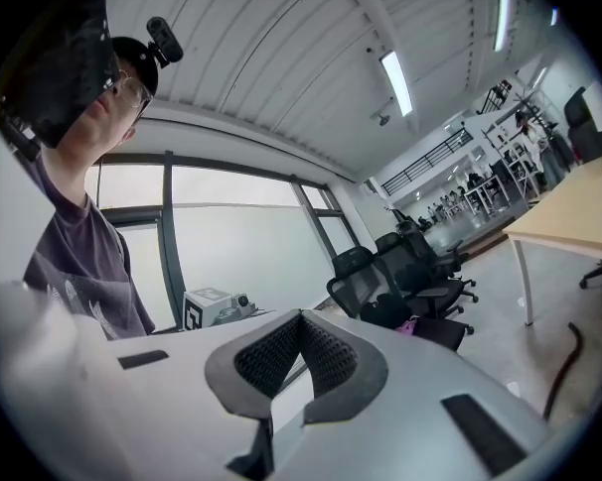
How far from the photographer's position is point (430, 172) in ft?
13.59

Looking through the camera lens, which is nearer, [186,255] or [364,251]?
[186,255]

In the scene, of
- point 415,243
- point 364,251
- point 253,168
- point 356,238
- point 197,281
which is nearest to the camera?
point 197,281

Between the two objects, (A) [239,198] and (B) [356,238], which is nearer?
(A) [239,198]

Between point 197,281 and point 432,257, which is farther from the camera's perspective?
point 432,257

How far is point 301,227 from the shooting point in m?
1.96

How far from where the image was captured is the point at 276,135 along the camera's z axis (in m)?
1.75

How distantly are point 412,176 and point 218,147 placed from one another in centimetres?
622.6

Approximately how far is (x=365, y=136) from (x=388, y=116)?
34.22 inches

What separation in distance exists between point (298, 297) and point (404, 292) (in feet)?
3.21

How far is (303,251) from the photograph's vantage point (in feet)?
5.90

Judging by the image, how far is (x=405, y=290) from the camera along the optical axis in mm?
1320

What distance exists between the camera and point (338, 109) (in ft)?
5.59

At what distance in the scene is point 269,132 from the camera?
5.455 feet

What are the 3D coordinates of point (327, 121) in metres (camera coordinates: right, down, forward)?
(0.384, -1.776, 1.869)

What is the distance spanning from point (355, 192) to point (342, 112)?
1787 millimetres

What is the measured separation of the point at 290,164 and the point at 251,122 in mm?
778

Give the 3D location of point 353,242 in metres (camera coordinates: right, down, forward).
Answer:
(0.974, 0.037, 2.713)

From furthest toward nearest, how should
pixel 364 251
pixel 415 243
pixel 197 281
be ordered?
pixel 415 243
pixel 364 251
pixel 197 281

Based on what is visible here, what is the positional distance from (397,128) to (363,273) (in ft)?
10.86

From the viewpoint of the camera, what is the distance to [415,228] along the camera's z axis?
53.56 inches

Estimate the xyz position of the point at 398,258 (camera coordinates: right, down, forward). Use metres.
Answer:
(1.071, 0.198, 1.465)

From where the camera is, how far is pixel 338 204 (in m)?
2.92
